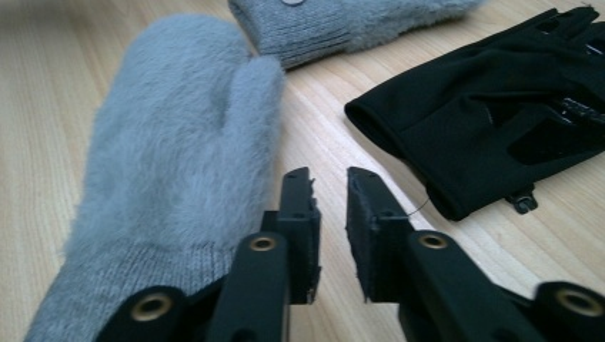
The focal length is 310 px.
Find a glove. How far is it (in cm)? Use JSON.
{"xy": [488, 117], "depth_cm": 16.6}
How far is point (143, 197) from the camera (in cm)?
11.2
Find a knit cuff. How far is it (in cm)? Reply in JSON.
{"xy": [297, 32], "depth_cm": 19.6}
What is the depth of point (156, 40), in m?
0.16
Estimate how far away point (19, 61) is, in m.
0.23
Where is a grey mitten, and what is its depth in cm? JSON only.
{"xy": [181, 153], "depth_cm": 12.3}
